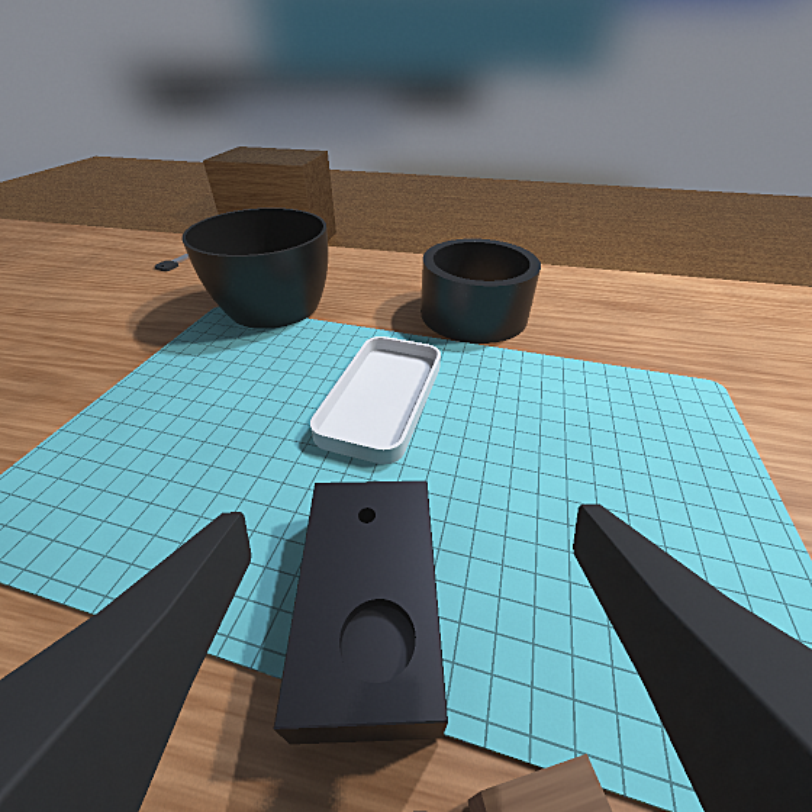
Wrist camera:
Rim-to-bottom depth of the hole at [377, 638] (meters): 0.006
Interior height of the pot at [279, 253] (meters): 0.062
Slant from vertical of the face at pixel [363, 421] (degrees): 90
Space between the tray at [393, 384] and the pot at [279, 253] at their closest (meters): 0.066
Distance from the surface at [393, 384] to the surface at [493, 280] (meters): 0.162
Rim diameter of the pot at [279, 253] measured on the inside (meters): 0.101
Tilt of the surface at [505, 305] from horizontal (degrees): 90
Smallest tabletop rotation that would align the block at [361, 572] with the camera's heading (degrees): 2
